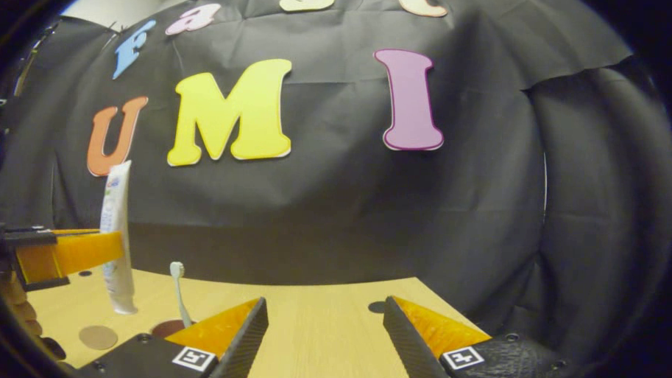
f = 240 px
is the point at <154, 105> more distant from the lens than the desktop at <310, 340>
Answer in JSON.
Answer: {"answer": true}
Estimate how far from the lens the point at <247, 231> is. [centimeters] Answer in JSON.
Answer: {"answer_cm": 52.0}
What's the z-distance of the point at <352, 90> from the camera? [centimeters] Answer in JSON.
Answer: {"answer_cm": 52.2}
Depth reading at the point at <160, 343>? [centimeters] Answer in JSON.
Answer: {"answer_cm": 5.5}
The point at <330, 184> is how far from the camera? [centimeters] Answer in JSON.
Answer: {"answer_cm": 51.9}
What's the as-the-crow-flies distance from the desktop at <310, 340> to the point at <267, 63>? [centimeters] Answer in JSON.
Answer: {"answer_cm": 71.0}
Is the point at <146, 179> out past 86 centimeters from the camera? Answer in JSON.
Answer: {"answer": false}
